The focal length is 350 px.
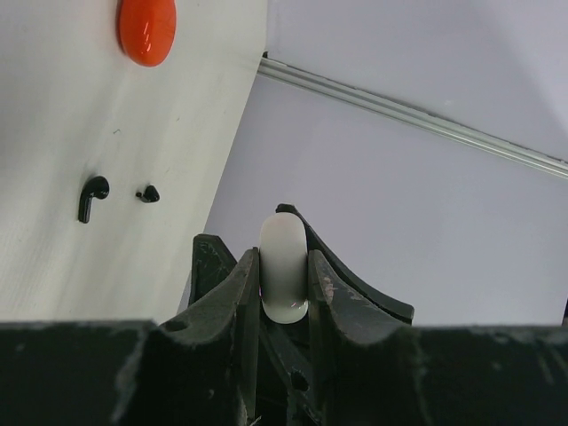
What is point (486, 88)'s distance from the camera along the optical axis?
0.672 m

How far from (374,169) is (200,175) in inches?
18.11

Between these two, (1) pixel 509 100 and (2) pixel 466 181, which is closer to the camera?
(1) pixel 509 100

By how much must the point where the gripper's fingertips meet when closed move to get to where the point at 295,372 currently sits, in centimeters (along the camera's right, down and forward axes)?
(0.5, 5.1, 0.2)

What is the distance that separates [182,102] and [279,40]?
48.6 centimetres

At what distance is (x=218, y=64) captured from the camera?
1.452ft

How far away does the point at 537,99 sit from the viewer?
0.657 metres

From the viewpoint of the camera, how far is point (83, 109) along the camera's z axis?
0.193 m

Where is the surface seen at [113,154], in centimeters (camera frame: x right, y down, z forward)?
(-12.5, -4.1, 24.3)

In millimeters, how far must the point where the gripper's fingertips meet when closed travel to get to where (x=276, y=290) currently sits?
16

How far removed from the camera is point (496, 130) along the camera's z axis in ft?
2.661

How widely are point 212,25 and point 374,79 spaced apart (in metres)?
0.494

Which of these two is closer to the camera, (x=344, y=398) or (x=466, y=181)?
(x=344, y=398)

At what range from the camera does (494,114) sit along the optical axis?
2.444 ft

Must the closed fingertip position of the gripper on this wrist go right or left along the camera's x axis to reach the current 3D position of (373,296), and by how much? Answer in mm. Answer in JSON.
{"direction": "right", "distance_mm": 57}

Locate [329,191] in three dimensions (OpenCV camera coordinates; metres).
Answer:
(0.095, -0.050, 0.826)

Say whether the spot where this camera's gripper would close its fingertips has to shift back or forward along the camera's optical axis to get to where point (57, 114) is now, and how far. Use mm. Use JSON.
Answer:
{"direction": "forward", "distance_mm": 24}

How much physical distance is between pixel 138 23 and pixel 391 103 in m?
0.731

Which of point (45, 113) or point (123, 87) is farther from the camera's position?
point (123, 87)

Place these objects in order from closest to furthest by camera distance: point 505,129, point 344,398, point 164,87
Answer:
point 344,398 → point 164,87 → point 505,129

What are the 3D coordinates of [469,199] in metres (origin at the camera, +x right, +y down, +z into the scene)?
(0.442, -0.032, 0.848)

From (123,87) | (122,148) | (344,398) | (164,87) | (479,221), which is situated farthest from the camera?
(479,221)

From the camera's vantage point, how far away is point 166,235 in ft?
1.478

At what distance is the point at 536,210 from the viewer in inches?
33.78

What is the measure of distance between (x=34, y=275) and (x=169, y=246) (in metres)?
0.295

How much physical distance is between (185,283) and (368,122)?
56.7cm

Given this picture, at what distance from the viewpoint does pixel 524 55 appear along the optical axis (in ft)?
1.861
